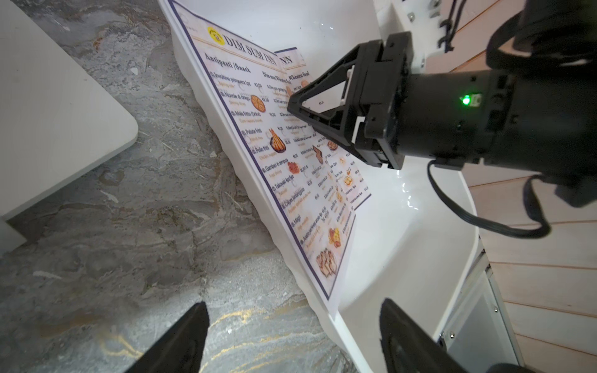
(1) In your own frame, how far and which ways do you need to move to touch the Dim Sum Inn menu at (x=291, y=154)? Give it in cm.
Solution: left 0.2 centimeters, then up 3.3 centimeters, then forward 11.0 centimeters
